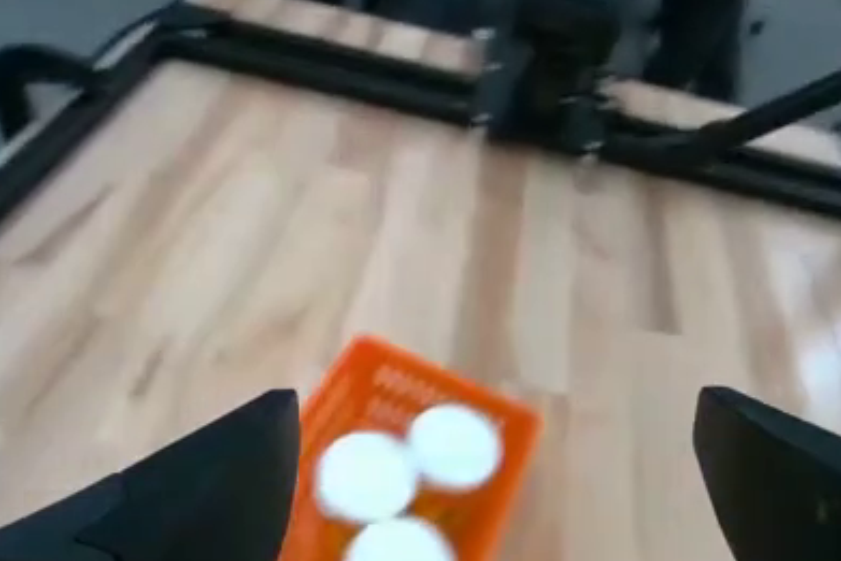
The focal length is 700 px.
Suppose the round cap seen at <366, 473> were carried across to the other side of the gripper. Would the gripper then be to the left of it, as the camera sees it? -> Yes
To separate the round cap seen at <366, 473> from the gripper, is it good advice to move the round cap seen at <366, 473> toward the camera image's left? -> Yes
